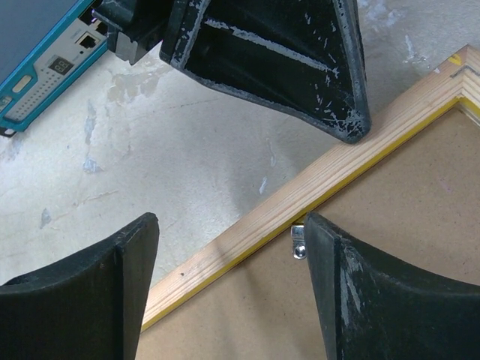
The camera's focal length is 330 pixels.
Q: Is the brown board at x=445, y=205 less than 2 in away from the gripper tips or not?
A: no
